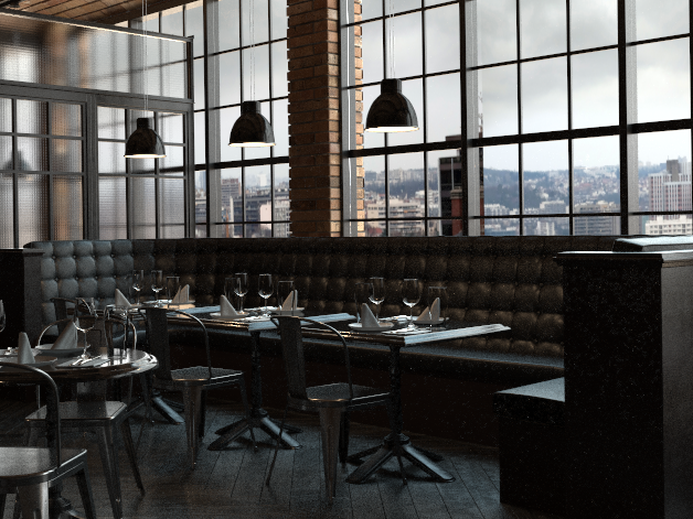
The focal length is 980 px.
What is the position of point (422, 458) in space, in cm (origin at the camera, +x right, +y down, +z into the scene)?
(38, 102, 503)

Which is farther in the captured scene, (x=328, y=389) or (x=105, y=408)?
(x=328, y=389)

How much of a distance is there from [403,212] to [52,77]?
3.13 m

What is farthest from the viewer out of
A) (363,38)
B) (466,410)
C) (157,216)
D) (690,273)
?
(157,216)

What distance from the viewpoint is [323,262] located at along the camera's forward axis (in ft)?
24.0

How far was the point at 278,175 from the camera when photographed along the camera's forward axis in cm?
849

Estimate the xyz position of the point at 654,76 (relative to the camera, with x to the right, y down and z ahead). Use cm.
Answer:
(191, -114, 611)

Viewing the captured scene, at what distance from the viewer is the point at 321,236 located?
7870 millimetres

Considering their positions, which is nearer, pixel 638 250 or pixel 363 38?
pixel 638 250

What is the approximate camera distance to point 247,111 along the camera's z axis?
5.79 m

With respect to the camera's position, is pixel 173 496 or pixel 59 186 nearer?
pixel 173 496

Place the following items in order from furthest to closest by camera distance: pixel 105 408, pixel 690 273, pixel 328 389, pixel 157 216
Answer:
pixel 157 216, pixel 328 389, pixel 105 408, pixel 690 273

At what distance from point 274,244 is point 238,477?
2967 millimetres

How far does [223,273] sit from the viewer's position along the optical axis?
26.4 feet

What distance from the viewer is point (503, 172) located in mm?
6897

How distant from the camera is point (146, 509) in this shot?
4.46 metres

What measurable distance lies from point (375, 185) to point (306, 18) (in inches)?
59.0

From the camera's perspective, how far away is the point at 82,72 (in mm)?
8206

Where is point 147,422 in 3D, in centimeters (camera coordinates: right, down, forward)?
(-132, 108, 648)

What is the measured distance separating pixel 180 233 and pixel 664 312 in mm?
5849

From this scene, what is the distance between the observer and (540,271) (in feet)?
19.8

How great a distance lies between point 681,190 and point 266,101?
3862 mm

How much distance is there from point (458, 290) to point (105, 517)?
291 centimetres
